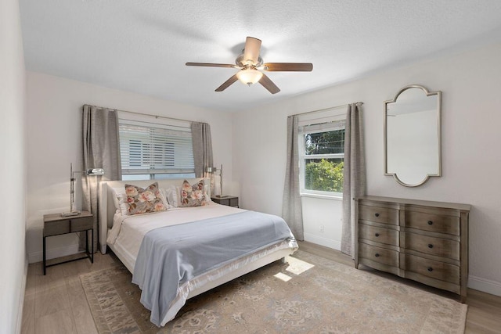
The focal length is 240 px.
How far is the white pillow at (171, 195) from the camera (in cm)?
404.3
